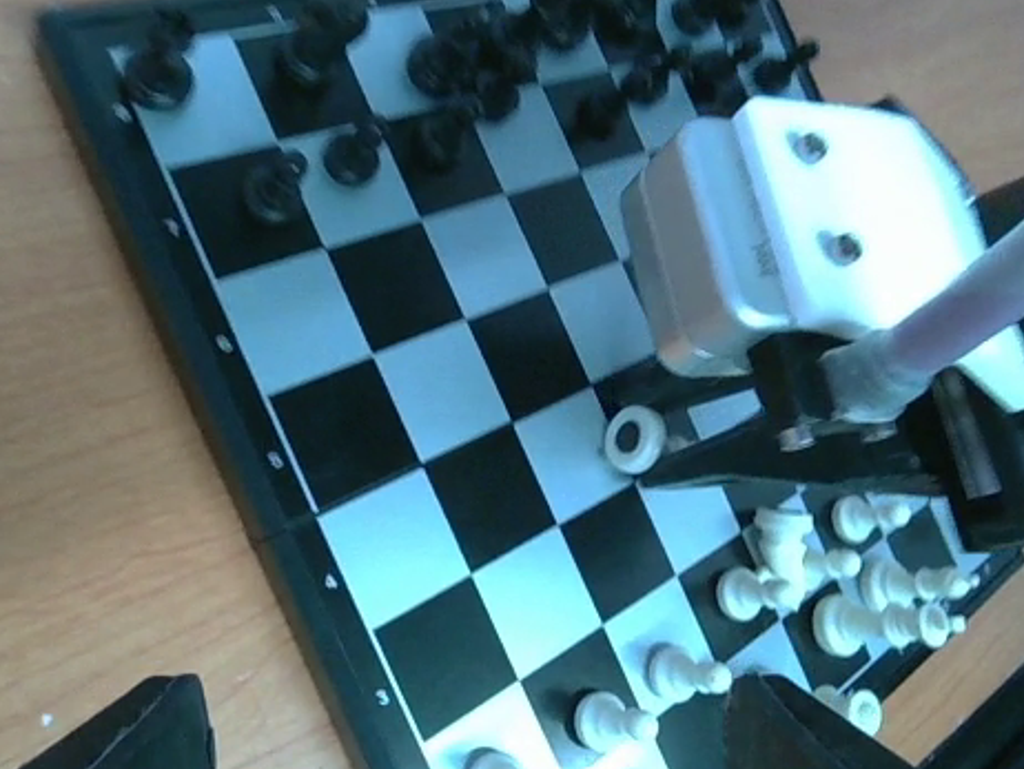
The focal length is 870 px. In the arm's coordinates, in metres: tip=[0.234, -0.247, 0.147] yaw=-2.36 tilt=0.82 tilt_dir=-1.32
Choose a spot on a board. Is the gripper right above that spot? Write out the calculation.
Board: pixel (397, 357)
Spot straight below the gripper: (201, 678)
Offset right in the image: about 0.043 m
Offset up in the image: about 0.084 m
Image right, in the arm's axes = (cos(yaw), sin(yaw)) = (cos(-2.36), sin(-2.36)) = (-0.710, -0.704)
Image up, in the arm's axes = (-sin(yaw), cos(yaw)) = (0.704, -0.710)
Move = offset right * image right + offset up * image up = 0.043 * (-0.710, -0.704) + 0.084 * (0.704, -0.710) = (0.029, -0.090) m
Goal = tip + move = (0.234, -0.247) + (0.029, -0.090) = (0.263, -0.337) m
Distance to move = sqrt(0.029^2 + (-0.090)^2) = 0.095 m
Lined up (within 0.02 m)? 0.095 >= 0.02, so no
